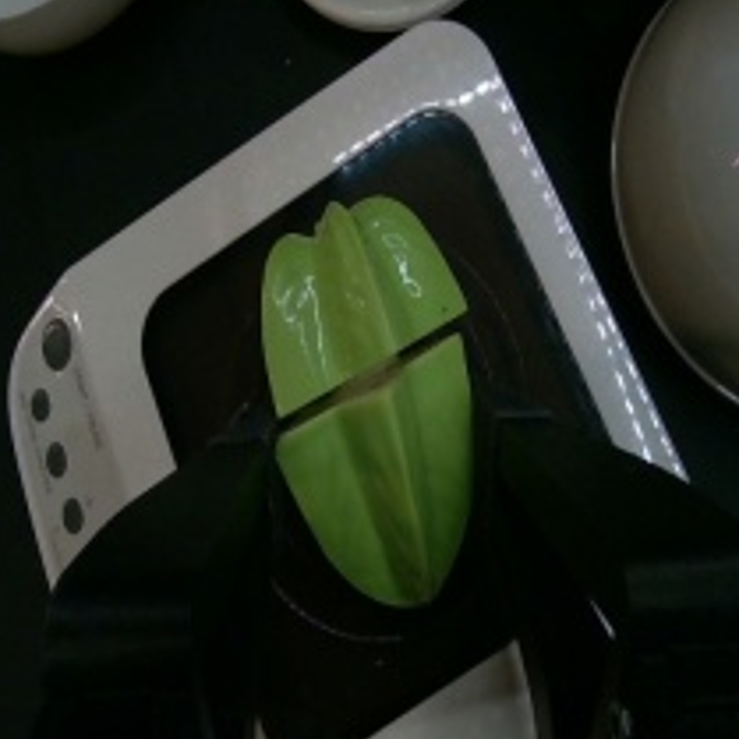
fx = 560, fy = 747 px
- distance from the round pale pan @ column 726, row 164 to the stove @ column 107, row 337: 18cm
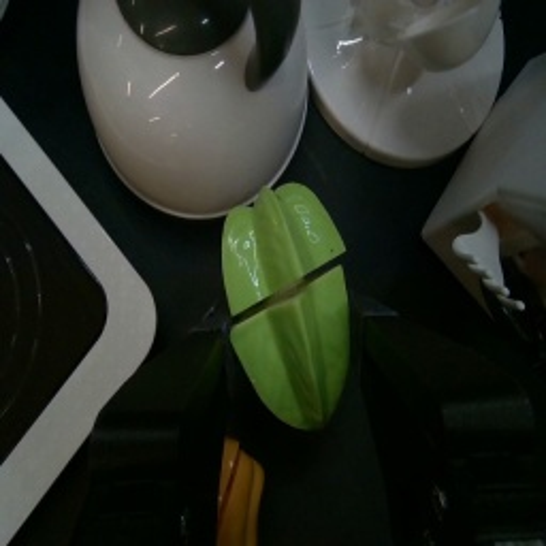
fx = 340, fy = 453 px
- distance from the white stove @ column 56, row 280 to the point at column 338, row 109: 15cm
